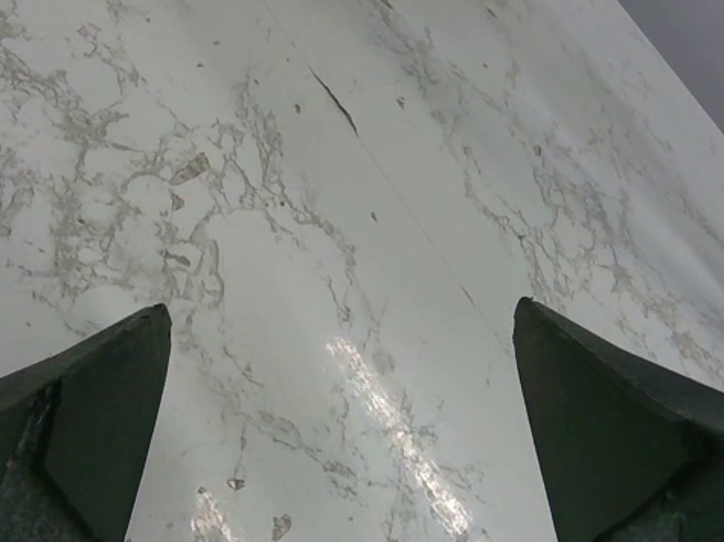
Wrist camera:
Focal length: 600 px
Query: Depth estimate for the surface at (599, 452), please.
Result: That's 102mm.
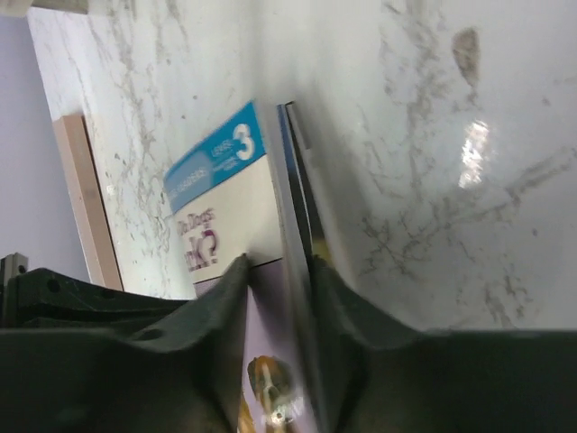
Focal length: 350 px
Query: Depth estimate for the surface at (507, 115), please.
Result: That's 96mm.
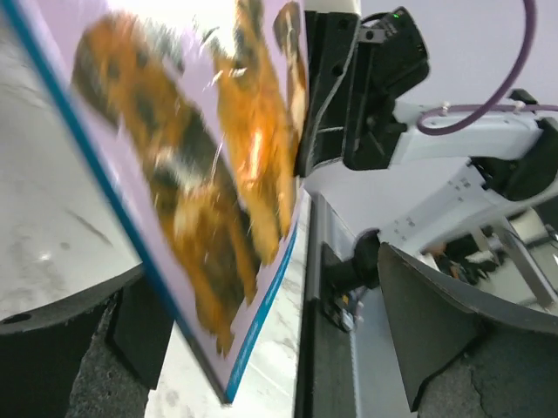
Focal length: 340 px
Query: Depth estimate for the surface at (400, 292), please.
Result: That's 119mm.
